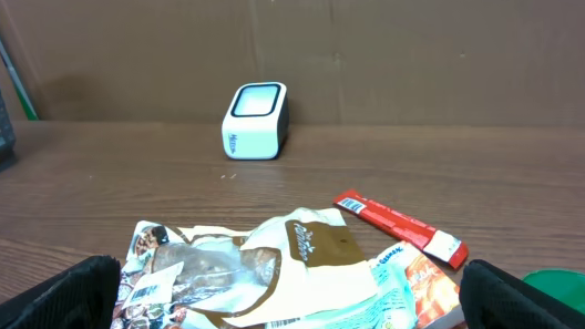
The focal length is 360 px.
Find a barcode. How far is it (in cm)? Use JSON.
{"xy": [349, 203], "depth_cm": 42.2}
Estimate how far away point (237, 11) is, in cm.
64.4
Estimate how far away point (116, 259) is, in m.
0.395
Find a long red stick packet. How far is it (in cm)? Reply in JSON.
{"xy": [430, 239], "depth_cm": 34.3}
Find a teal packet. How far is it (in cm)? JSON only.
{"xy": [376, 322], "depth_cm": 24.0}
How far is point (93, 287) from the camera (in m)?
0.085
